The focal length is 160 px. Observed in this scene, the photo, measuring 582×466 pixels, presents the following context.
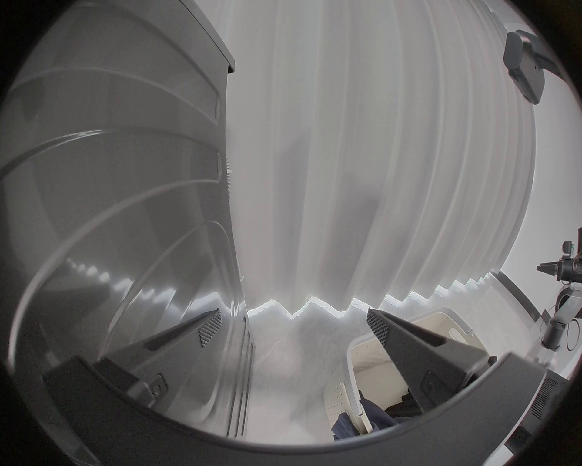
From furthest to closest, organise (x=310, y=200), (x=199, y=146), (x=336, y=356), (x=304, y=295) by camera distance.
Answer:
(x=304, y=295), (x=336, y=356), (x=310, y=200), (x=199, y=146)

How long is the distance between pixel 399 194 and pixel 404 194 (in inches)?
0.79

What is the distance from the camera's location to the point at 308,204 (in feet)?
1.454

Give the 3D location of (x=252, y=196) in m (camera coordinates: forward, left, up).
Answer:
(0.463, 0.117, 0.110)

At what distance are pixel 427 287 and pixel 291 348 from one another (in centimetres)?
82.2

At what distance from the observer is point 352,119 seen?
401mm

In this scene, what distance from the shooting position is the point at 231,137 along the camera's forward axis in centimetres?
34.8

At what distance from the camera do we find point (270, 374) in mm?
450

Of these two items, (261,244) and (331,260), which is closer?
(261,244)

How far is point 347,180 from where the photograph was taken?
48.7cm

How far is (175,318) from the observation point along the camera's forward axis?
113 mm

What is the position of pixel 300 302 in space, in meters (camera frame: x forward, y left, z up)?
(0.684, -0.043, -0.317)

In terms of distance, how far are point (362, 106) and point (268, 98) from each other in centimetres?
27.7

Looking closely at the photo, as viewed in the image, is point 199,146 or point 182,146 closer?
point 182,146

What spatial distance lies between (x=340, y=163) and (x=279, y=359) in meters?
0.739

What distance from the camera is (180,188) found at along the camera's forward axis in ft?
0.424

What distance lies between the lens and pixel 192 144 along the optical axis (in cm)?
13.8

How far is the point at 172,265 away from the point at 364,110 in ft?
1.857

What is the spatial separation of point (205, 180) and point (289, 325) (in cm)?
67.5

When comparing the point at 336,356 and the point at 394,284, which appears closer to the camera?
the point at 336,356

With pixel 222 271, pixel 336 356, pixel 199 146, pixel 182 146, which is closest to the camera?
pixel 182 146

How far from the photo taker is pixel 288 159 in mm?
420

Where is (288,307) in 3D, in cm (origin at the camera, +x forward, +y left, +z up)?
(68.3, 1.2, -34.1)
